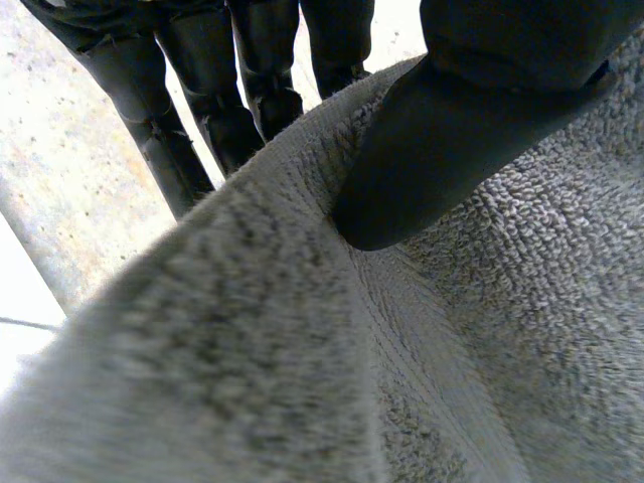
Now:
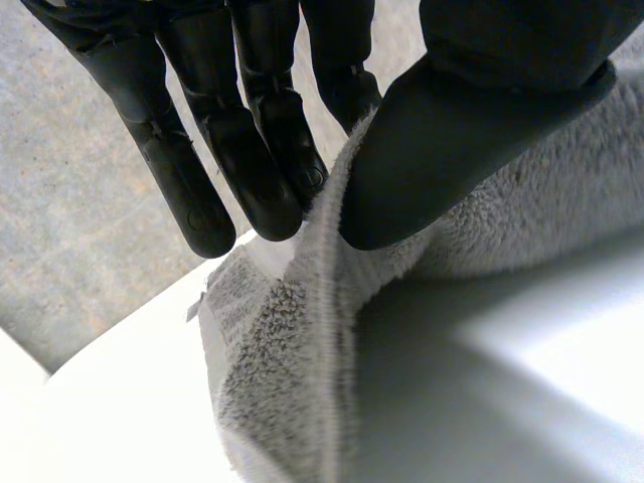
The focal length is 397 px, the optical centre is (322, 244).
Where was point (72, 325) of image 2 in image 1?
out of view
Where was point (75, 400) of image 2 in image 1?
out of view
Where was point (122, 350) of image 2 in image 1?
out of view
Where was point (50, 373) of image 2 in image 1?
out of view
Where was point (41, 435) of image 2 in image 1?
out of view
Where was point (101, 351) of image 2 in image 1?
out of view
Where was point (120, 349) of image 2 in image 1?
out of view
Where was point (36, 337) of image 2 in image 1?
out of view
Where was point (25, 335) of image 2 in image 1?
out of view
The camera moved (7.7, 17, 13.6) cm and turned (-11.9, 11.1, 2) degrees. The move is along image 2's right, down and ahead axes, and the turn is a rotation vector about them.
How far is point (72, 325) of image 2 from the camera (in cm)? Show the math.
Match in image 1: out of view, so can't triangulate
Estimated depth ≈ 56.1 cm
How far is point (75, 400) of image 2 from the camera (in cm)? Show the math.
Match in image 1: out of view, so can't triangulate
Estimated depth ≈ 39.2 cm
